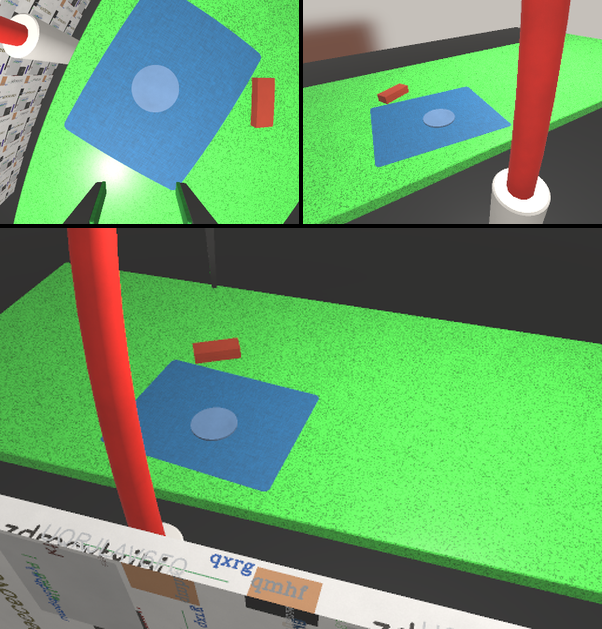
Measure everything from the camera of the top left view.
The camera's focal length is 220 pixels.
The distance separating the coaster @ (155, 88) and the block @ (262, 102) is roughly 208 millimetres.
The distance separating the surface at (84, 63) and the surface at (6, 170) is roughly 1096 millimetres.
The distance separating the surface at (115, 81) and the surface at (216, 68) is roughly 190 millimetres.
The distance separating the surface at (112, 136) and the surface at (193, 158) is roughly 162 millimetres.
The distance from the camera to the block @ (262, 102) is 381 millimetres.
